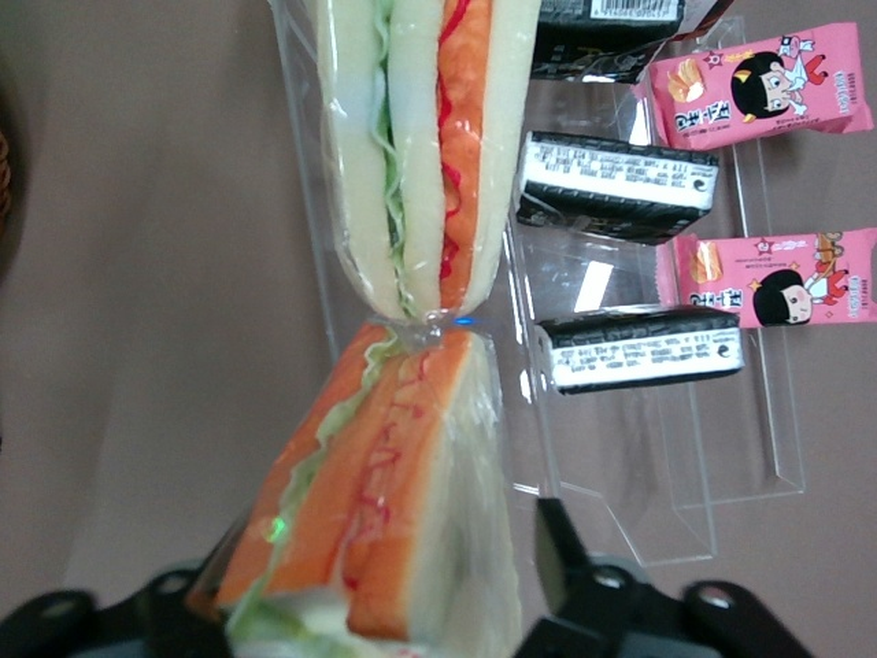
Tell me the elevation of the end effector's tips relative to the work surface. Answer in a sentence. The drop is 7.7 inches.
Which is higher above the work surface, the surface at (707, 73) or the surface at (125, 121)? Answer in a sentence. The surface at (707, 73) is higher.
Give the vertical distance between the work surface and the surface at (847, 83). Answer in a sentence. Its height is 2.6 inches.
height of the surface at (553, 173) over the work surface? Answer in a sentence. It's 5.6 inches up.
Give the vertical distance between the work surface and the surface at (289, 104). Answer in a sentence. Its height is 0.0 inches.
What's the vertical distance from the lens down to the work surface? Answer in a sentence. It's 13.7 inches up.
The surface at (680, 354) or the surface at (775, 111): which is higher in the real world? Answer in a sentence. It's the surface at (680, 354).
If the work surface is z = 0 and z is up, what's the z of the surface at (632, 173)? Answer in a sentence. It's 5.6 inches up.
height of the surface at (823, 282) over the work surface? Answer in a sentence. It's 2.6 inches up.
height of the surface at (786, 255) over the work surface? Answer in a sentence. Its height is 2.6 inches.
